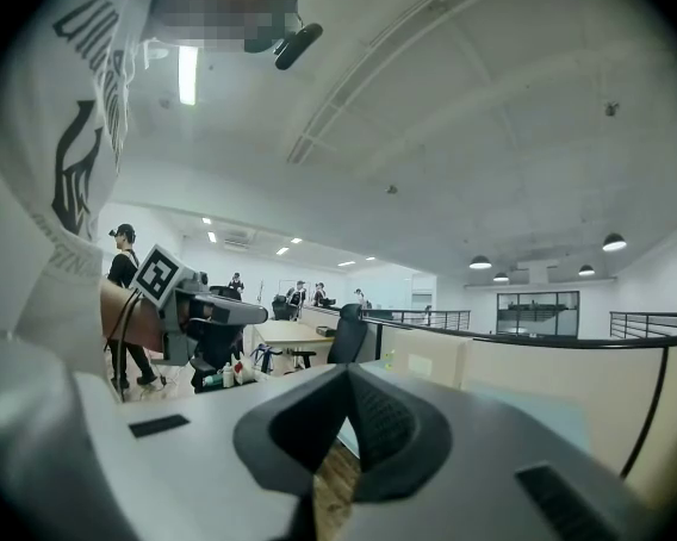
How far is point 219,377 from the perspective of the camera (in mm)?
1106

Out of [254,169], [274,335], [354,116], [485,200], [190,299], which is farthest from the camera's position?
[485,200]

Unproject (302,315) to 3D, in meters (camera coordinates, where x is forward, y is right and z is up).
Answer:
(2.778, -0.582, -0.711)

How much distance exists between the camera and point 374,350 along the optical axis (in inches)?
56.40

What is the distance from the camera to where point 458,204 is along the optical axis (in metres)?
3.55

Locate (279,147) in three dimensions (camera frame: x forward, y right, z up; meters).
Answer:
(2.493, -0.962, 1.977)

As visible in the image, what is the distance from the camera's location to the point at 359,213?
11.569 ft

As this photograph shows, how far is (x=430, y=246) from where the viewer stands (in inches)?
185.20

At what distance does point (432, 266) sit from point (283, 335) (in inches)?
182.97

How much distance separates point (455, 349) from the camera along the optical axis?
1.447 feet

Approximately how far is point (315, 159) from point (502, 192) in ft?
12.75

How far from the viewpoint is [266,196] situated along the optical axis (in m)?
2.67

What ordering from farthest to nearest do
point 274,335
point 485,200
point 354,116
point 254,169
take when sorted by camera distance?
1. point 485,200
2. point 254,169
3. point 354,116
4. point 274,335

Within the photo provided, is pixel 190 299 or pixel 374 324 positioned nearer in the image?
pixel 190 299

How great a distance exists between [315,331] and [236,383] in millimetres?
1137

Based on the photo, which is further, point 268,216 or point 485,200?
point 485,200

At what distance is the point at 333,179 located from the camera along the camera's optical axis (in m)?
3.20

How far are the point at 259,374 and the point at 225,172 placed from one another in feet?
9.26

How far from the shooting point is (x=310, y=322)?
249.6 cm

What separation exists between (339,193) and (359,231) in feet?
2.80

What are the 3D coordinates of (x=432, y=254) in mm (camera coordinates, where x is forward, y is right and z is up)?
(4806, 2714, 476)

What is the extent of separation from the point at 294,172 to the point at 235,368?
2.99m

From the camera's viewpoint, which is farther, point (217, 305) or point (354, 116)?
point (354, 116)
